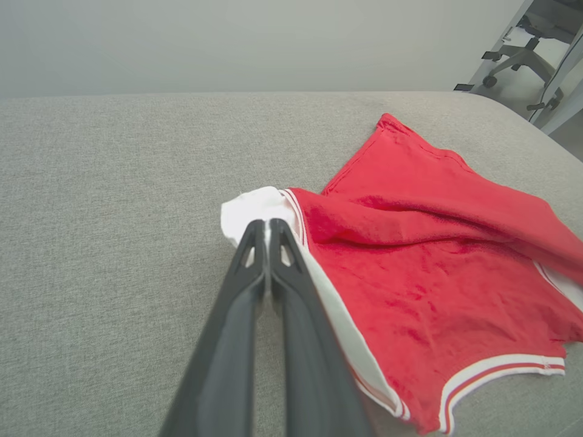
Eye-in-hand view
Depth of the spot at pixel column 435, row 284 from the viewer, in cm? 27.0 centimeters
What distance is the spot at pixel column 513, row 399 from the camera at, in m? 0.236 meters
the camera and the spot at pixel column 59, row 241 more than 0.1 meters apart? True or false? True
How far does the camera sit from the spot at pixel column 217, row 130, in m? 0.331 meters
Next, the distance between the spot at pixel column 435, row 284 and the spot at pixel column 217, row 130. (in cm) 26.8 centimeters
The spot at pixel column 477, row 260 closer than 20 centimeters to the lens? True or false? False
